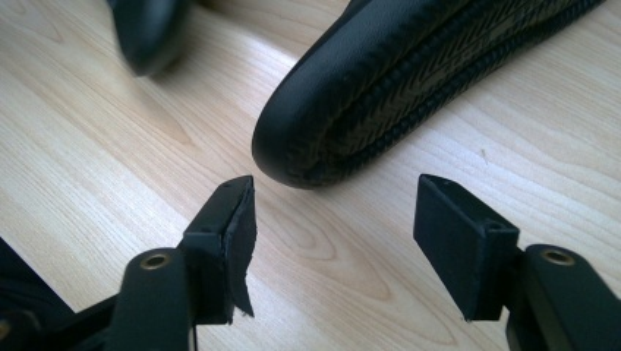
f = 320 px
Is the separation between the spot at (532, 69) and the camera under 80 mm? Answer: No
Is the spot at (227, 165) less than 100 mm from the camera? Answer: No
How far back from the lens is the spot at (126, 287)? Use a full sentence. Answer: The distance from the camera to the spot at (126, 287) is 59 mm.
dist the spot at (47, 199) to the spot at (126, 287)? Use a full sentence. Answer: Measured point to point, the spot at (47, 199) and the spot at (126, 287) are 206 mm apart.
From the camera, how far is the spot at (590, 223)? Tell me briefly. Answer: The camera depth at the spot at (590, 223) is 175 mm.
